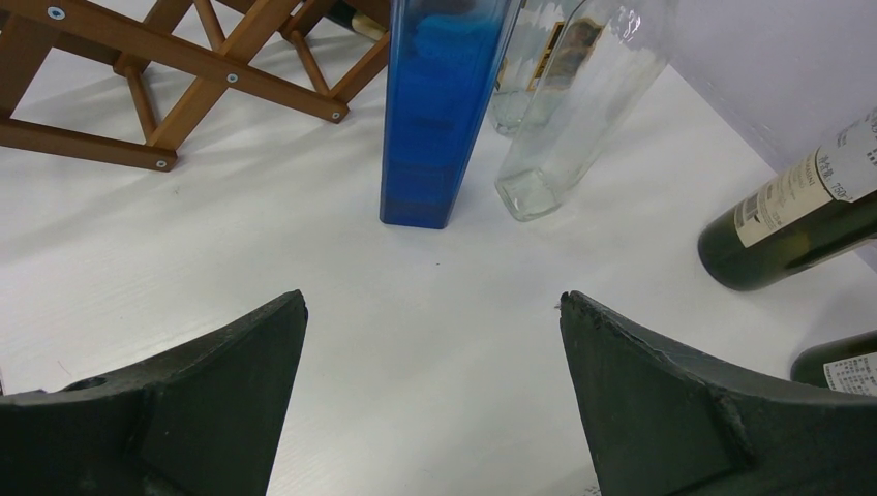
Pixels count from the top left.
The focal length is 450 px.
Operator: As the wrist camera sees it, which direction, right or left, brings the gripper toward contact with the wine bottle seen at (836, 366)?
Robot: right
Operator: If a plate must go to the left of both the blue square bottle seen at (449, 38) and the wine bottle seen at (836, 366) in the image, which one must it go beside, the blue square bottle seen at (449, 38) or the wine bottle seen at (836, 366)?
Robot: the blue square bottle
